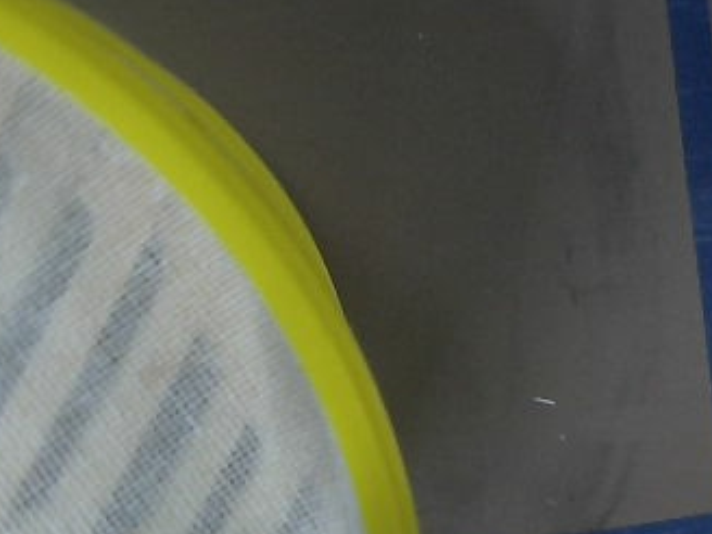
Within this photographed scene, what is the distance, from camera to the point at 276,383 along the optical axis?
185 mm

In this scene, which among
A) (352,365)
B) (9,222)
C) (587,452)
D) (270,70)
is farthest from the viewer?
(587,452)

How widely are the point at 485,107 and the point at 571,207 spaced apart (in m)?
0.033

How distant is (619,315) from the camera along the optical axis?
0.829 ft

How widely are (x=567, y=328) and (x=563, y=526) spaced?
0.052m

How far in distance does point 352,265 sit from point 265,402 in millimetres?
68

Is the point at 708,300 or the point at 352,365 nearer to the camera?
the point at 352,365

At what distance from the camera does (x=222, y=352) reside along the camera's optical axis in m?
0.188

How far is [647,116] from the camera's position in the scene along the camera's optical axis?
243 mm

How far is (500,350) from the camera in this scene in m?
0.253

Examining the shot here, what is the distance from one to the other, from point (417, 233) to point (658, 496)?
0.093 meters

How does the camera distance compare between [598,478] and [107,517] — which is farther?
[598,478]

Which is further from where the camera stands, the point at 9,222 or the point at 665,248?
the point at 665,248

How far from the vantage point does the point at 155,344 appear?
7.60 inches

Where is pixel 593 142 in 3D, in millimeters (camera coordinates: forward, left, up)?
(244, -58, 30)

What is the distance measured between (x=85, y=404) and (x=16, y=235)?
0.036 m

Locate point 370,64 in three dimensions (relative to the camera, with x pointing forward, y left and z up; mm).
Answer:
(238, -3, 49)

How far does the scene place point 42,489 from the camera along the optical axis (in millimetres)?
202

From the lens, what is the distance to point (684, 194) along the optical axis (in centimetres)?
24.7

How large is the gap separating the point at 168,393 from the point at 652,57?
0.455 ft

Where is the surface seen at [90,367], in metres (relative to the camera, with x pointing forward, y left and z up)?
(0.198, 0.053, -0.020)

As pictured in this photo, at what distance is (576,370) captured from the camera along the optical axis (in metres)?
0.255

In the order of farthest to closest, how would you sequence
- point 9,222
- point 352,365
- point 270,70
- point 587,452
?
point 587,452, point 270,70, point 9,222, point 352,365
